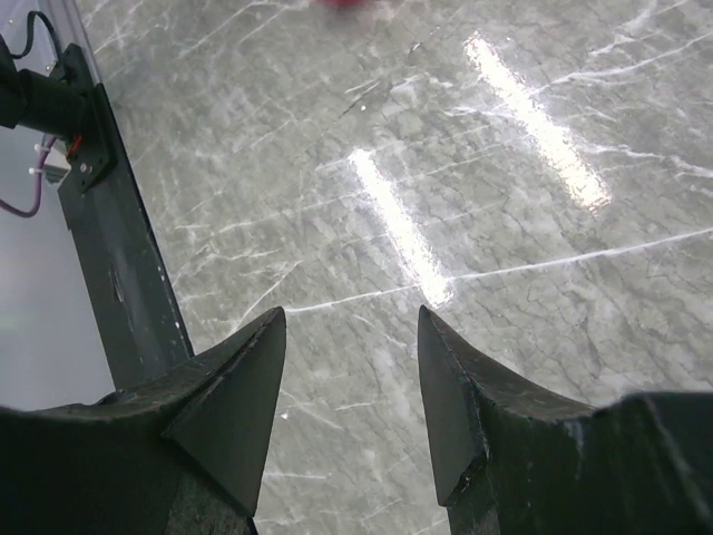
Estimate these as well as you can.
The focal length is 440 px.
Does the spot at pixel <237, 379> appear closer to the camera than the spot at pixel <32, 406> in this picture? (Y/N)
Y.
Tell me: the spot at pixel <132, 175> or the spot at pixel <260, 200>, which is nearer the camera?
spot at pixel <260, 200>
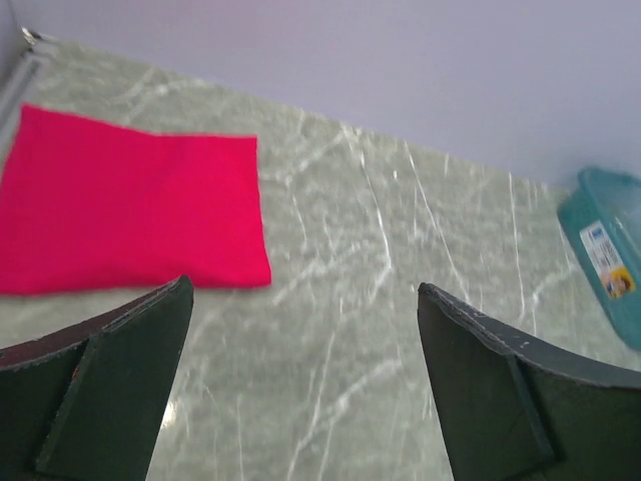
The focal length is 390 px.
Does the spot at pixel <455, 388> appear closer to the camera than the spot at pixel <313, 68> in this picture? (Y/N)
Y.
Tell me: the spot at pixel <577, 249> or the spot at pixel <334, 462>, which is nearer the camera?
spot at pixel <334, 462>
